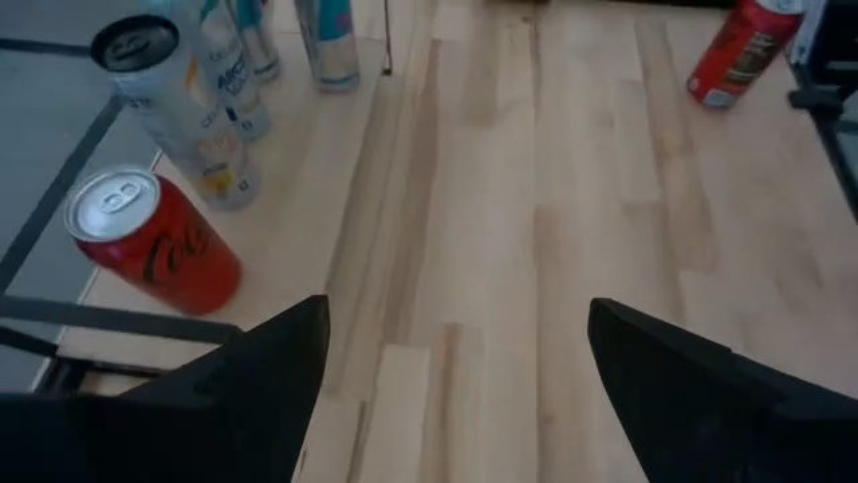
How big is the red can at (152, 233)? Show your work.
True size ≈ 12.6 cm
Opposite edges: (76, 189), (238, 283)
Size in pixels = √((238 - 76)² + (283 - 189)²) = 187 px
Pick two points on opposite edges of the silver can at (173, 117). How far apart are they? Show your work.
True size ≈ 5.3 cm
Opposite edges: (150, 135), (210, 90)
Size in pixels = √((210 - 150)² + (135 - 90)²) = 75 px
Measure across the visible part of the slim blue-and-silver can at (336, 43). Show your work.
True size ≈ 4.7 cm
Opposite edges: (306, 47), (354, 41)
Size in pixels = √((354 - 306)² + (47 - 41)²) = 48 px
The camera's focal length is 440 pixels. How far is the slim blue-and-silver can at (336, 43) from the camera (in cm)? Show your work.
Distance from the camera = focal length · true size / size in pixels = 440 · 4.7 / 48 = 43.1 cm
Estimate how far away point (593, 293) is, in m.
0.414
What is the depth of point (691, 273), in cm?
42.7
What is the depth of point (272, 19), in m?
0.582
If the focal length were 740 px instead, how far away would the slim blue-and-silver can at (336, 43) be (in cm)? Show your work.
Distance from the camera = focal length · true size / size in pixels = 740 · 4.7 / 48 = 72.5 cm
